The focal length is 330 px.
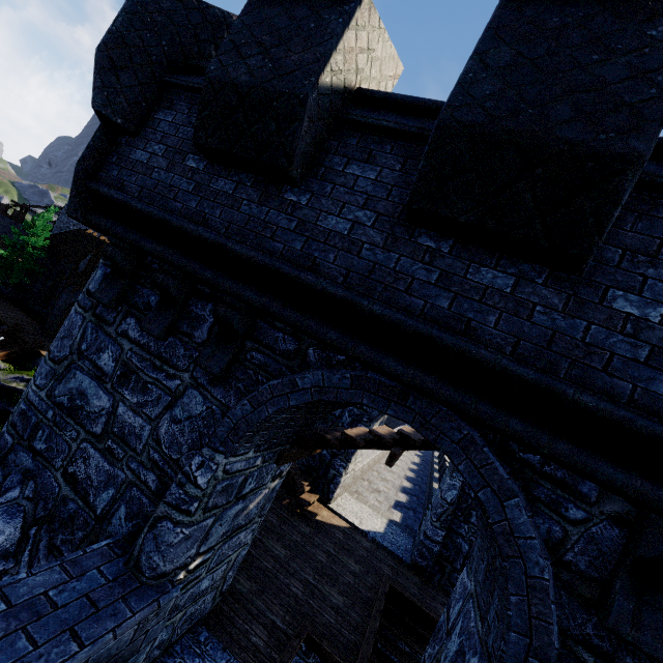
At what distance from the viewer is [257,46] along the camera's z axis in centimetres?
329

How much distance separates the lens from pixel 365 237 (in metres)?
3.06

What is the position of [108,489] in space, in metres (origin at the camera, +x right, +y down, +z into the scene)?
(-2.60, 1.84, 3.86)

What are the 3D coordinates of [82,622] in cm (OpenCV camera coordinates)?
(-203, 237, 270)

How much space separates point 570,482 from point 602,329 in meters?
1.22

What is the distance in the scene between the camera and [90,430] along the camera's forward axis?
413 cm

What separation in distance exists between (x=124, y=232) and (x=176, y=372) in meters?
1.88

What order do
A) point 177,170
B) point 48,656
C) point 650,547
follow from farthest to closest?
point 177,170, point 48,656, point 650,547

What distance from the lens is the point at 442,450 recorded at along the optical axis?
9.32 ft

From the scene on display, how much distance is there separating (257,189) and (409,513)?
14.7 m

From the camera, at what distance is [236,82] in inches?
129

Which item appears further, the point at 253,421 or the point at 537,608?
the point at 253,421

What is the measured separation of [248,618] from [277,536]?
98.7 inches

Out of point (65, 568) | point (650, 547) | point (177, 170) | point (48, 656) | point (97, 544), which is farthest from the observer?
point (177, 170)

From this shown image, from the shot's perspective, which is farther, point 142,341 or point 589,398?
point 142,341

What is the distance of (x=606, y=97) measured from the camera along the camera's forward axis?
2182 mm

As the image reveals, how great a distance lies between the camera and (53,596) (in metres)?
2.78

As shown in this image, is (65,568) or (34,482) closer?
(65,568)

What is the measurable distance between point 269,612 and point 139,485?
147 inches

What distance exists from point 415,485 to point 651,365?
63.6 ft

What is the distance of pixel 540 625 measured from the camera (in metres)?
2.40

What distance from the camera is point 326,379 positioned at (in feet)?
10.8

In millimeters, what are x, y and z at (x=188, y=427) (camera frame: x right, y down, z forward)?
(-1615, 1079, 3732)
